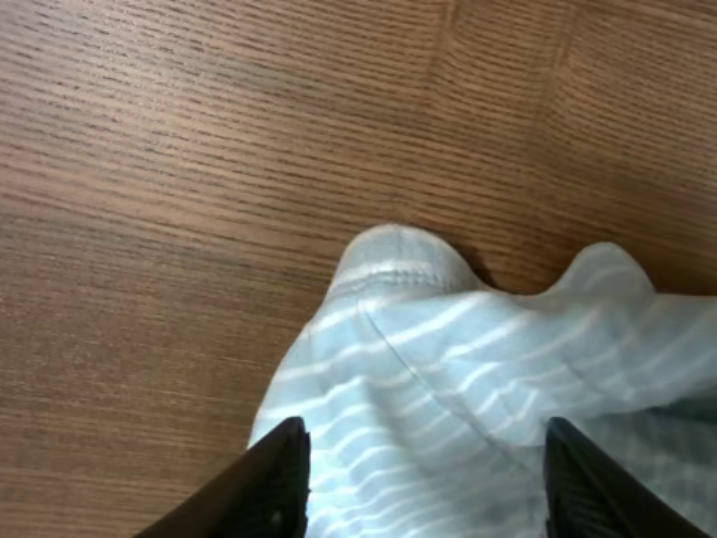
<question>How far away does the pale-blue garment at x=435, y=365 sit from the point where this was shot?</question>
<answer>15.9 cm</answer>
<question>For alignment with the pale-blue garment, what lateral step should the arm take?</question>
<answer>0.2 cm to the right</answer>
